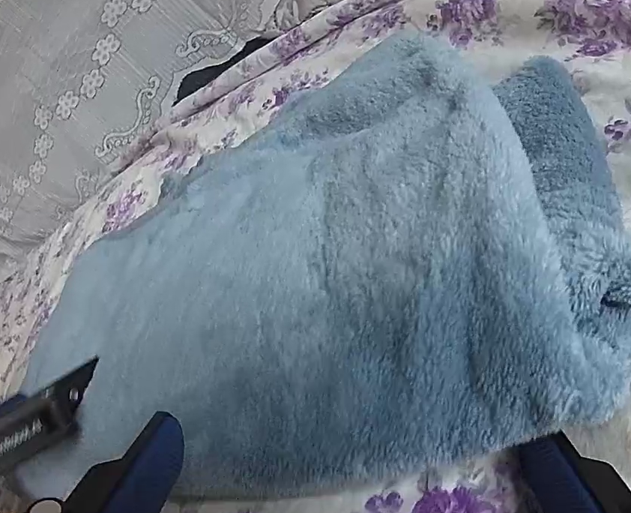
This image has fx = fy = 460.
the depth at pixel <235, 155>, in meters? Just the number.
0.260
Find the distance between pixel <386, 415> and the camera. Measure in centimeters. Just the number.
9.6
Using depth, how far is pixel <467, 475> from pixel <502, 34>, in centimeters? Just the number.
23.3
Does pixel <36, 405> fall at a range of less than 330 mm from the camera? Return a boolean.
True
